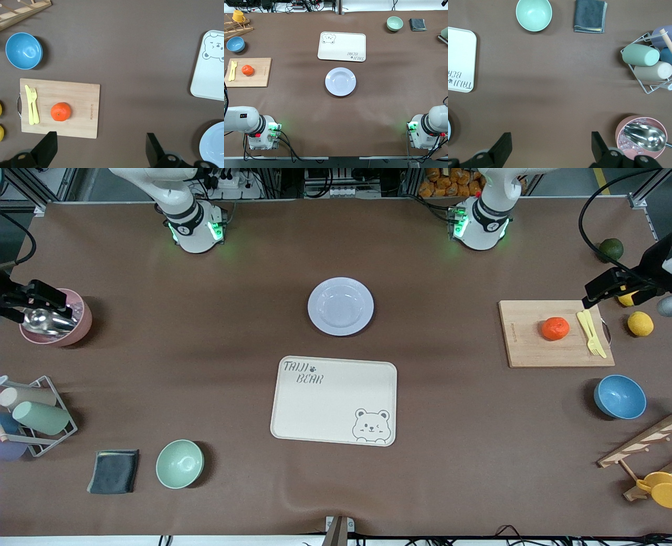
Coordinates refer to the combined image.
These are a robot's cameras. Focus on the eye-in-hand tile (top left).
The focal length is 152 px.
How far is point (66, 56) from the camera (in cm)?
60.9
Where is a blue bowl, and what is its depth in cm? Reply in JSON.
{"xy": [23, 50], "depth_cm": 58.9}
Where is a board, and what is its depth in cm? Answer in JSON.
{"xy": [83, 94], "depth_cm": 62.1}
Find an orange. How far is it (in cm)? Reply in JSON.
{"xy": [60, 111], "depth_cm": 58.0}
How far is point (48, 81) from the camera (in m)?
0.615
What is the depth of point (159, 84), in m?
0.622
